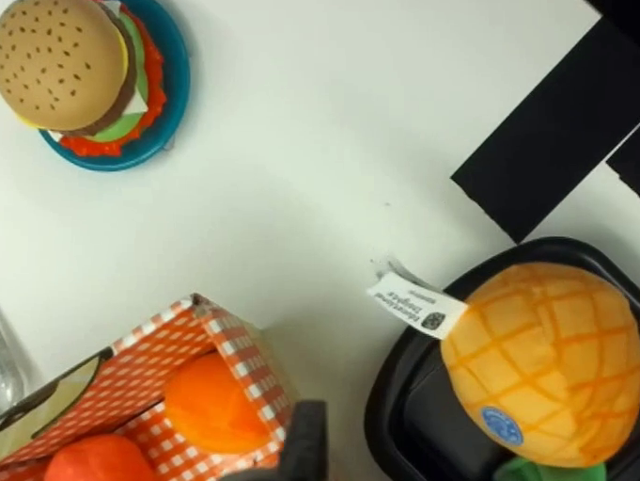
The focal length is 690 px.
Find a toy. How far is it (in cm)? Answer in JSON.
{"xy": [543, 342], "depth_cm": 26.9}
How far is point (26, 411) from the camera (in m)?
0.298
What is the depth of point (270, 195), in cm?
37.7
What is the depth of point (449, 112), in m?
0.355
